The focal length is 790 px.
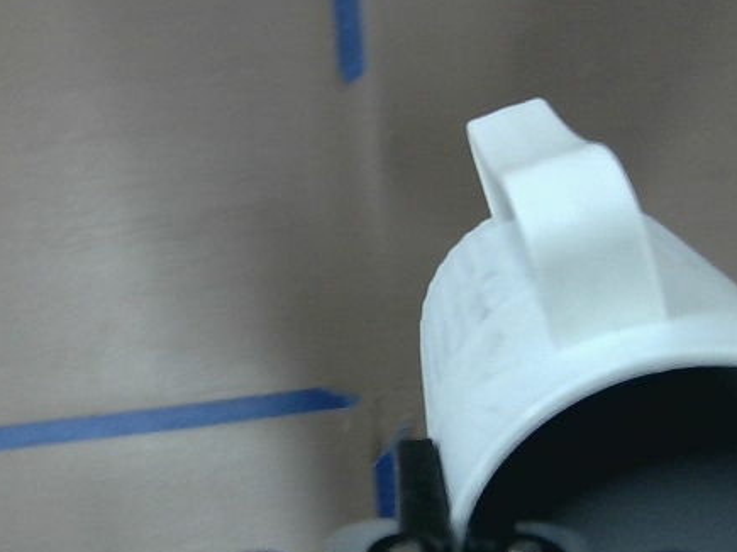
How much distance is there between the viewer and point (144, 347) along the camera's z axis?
1.048 ft

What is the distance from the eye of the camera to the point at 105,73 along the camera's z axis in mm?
289

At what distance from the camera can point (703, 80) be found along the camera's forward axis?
29.4 centimetres

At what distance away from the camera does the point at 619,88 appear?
0.29 metres

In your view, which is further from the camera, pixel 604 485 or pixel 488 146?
pixel 604 485

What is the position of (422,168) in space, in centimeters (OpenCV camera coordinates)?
(2.1, -4.1, 30.2)

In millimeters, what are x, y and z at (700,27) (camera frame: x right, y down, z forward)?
(124, -92, 289)

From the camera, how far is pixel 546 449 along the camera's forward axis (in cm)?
21.6

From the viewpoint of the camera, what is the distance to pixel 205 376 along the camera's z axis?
323 mm

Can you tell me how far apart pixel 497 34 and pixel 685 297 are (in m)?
0.16

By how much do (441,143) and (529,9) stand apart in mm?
58

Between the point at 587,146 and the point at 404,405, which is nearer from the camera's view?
the point at 587,146

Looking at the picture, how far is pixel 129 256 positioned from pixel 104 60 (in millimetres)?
75

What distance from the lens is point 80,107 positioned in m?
0.29

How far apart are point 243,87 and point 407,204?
0.08 metres

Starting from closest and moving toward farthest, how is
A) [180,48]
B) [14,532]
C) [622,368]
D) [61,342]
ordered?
[622,368] < [180,48] < [61,342] < [14,532]

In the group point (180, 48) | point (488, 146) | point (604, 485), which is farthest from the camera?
point (180, 48)

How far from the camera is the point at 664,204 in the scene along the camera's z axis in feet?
1.01

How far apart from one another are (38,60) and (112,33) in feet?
0.10

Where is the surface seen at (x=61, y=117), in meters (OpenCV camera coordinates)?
(-0.114, -0.059, 0.293)

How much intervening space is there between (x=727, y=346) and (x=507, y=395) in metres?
0.04

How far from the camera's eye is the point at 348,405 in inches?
12.92

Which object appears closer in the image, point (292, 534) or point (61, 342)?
point (61, 342)
